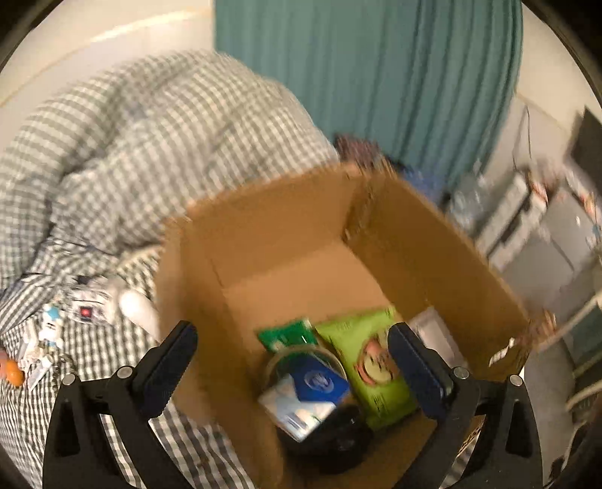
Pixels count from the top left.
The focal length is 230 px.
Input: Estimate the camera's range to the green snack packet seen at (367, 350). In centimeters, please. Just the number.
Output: 22.6
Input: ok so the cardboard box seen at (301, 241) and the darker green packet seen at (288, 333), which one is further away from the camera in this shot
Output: cardboard box
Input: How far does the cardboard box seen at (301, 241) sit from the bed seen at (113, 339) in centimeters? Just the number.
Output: 32.6
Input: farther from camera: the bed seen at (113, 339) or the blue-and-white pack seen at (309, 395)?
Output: bed
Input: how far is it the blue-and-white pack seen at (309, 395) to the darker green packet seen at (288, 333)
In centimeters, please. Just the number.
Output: 9.0
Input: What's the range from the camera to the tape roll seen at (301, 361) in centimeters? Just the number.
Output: 21.2
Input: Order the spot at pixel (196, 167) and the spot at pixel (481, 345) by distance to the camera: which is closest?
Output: spot at pixel (481, 345)
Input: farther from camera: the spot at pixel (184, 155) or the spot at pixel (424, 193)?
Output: spot at pixel (424, 193)
